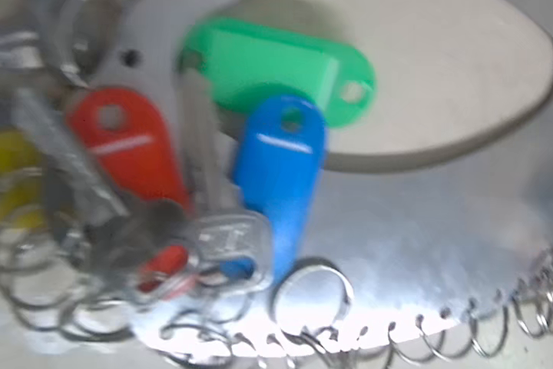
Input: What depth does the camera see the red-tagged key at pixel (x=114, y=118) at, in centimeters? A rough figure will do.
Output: 12 cm
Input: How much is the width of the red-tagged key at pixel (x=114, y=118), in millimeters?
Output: 16 mm
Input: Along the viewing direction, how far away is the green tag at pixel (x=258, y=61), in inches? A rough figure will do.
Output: 5 in
